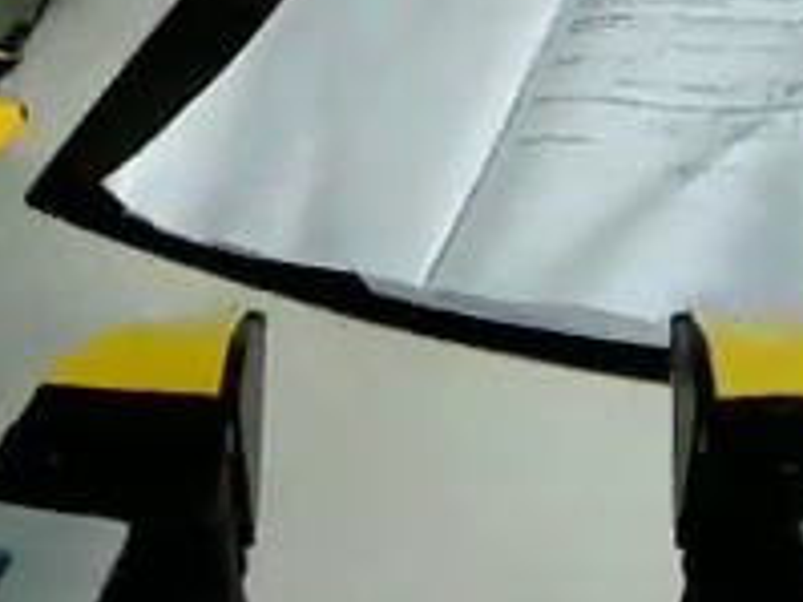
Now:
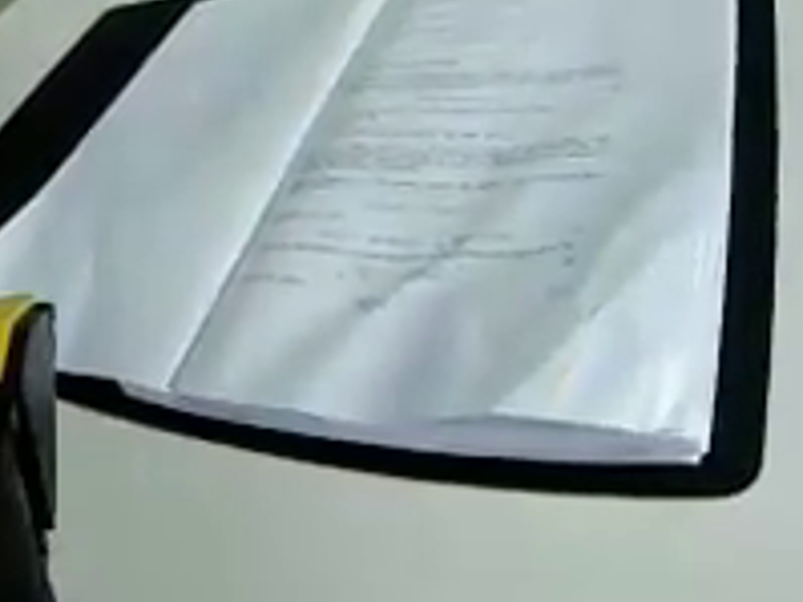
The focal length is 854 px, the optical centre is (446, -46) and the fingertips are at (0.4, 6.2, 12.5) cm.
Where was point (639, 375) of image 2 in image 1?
out of view
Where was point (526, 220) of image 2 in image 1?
out of view
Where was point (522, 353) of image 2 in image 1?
out of view
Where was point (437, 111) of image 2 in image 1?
out of view
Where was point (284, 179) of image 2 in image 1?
[557, 20]
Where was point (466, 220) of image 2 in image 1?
[797, 63]
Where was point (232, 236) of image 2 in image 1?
[496, 91]
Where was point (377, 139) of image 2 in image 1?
out of view
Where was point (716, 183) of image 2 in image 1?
out of view
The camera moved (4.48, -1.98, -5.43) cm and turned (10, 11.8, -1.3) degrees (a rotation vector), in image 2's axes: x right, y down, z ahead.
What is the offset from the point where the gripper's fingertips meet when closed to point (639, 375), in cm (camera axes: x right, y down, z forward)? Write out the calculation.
Match in image 1: out of view, so can't triangulate
Depth by eye ~ 20.5 cm
Right of the camera ~ 5.2 cm
Down from the camera ~ 11.3 cm
Offset = (right, down, depth) - fingertips = (5.2, 11.3, 20.5) - (0.4, 6.2, 12.5) = (4.8, 5.1, 8.0) cm
Between the fingers? no
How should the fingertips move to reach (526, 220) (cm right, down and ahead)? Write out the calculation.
Match in image 1: out of view, so can't triangulate
Depth by eye ~ 28.1 cm
Right of the camera ~ 2.7 cm
Down from the camera ~ 9.1 cm
Offset = (right, down, depth) - fingertips = (2.7, 9.1, 28.1) - (0.4, 6.2, 12.5) = (2.3, 2.9, 15.6) cm
Between the fingers? no
